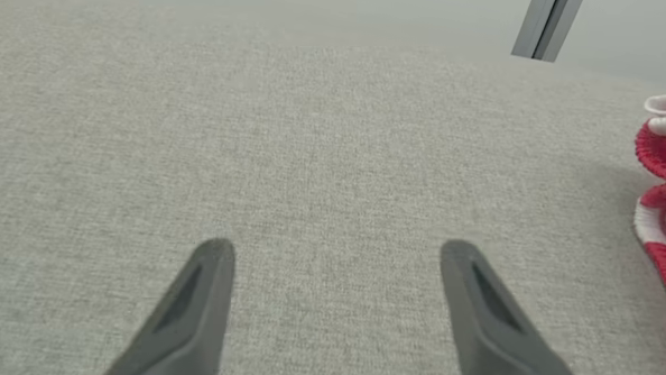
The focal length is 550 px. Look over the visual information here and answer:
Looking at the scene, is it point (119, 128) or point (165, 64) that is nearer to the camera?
point (119, 128)

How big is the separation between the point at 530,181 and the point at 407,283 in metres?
0.100

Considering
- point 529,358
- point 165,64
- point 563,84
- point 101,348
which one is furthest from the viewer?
point 563,84

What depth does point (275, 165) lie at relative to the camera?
24.0 centimetres

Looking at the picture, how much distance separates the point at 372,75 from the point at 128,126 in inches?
5.82

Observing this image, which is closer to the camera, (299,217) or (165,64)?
(299,217)

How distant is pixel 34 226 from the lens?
195mm

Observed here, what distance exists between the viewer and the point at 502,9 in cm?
68.9

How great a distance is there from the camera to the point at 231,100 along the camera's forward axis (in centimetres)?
28.1

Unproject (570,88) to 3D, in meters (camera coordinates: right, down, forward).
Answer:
(0.163, -0.068, 0.373)

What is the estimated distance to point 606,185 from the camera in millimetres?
267

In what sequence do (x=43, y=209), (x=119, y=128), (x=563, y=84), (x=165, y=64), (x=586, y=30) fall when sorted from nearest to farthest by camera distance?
(x=43, y=209) < (x=119, y=128) < (x=165, y=64) < (x=563, y=84) < (x=586, y=30)

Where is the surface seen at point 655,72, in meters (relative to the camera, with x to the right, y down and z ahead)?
(0.434, -0.155, 0.726)

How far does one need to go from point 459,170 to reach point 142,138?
0.143 m

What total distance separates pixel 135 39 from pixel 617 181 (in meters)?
0.278

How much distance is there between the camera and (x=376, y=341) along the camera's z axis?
17.6 centimetres

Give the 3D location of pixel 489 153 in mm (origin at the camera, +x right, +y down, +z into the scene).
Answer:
(79, -17, 276)

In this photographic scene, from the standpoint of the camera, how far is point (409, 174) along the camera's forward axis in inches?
9.79

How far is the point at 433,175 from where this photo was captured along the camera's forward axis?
251mm

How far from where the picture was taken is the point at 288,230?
0.686ft

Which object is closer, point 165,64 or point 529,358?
point 529,358

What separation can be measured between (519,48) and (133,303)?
0.660 meters

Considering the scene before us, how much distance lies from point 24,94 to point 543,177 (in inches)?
9.76
